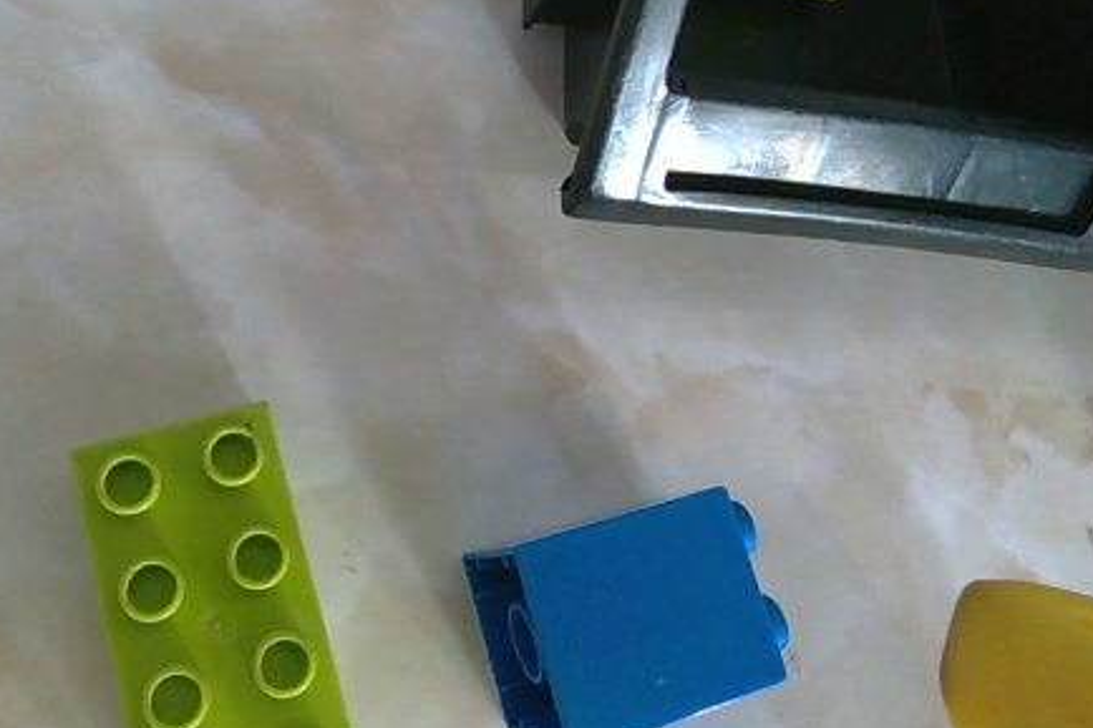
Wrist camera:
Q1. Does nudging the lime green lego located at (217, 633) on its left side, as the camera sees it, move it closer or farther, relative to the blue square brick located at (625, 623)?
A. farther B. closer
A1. B.

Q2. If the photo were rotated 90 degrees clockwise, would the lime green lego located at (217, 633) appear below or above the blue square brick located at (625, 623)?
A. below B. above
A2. B.

